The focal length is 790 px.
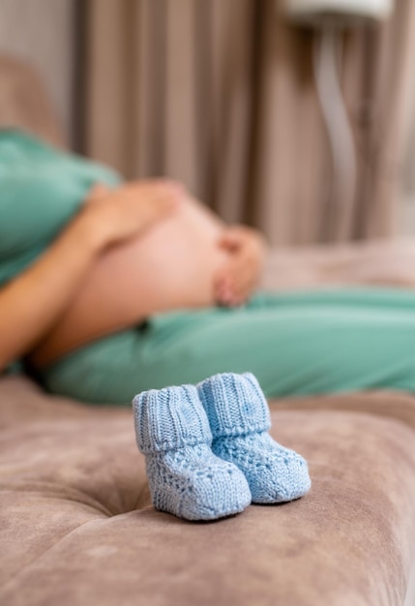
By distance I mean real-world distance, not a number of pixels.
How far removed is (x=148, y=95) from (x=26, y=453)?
76.6 inches

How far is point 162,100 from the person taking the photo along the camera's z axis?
2.62 metres

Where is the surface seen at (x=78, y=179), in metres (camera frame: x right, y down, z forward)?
(-0.22, -0.21, 1.36)

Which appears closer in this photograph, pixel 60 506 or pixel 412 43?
pixel 60 506

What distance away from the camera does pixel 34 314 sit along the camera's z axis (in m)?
1.13

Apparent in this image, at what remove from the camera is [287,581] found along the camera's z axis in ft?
1.56

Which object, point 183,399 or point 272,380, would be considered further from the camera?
point 272,380

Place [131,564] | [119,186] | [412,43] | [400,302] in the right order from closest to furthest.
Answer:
[131,564], [400,302], [119,186], [412,43]

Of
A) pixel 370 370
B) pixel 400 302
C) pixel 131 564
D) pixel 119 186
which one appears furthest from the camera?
pixel 119 186

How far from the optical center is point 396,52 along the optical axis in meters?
2.49

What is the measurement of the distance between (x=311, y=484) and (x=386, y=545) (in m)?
0.08

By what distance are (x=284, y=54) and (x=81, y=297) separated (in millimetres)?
1586

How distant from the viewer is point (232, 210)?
2.64m

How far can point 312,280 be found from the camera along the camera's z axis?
5.20ft

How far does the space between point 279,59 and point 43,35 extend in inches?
29.0

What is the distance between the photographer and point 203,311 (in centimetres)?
129

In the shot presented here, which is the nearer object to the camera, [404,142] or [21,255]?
[21,255]

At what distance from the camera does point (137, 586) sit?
1.52ft

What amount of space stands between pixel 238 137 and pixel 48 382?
5.16 ft

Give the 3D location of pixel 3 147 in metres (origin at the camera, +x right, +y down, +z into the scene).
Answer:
(-0.36, -0.28, 1.41)

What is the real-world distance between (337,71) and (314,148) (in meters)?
0.26

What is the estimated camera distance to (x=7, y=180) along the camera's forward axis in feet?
3.98

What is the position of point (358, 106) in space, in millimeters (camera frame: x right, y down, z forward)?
(490, -640, 2572)
